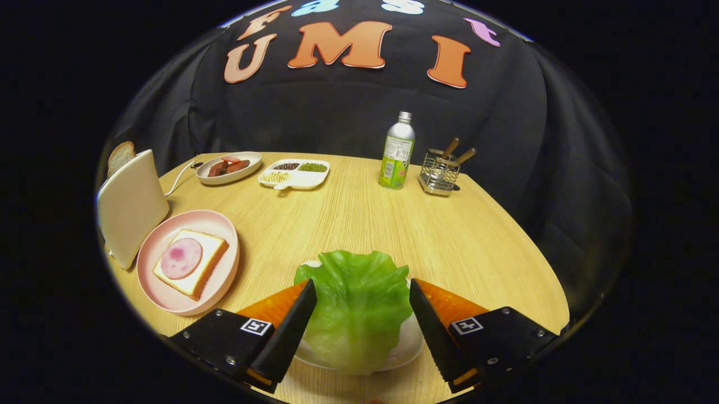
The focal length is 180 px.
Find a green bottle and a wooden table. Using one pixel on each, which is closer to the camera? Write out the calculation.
Green bottle: at (397, 151), depth ~ 37.7 cm
Wooden table: at (359, 224), depth ~ 30.7 cm
Compare the depths: 30.7 < 37.7
Closer: wooden table
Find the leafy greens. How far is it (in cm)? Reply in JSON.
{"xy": [359, 303], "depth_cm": 15.8}
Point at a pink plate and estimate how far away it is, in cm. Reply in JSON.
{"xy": [219, 224], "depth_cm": 22.7}
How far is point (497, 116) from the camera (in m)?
0.502
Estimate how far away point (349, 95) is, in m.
0.546
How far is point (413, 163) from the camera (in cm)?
70.4
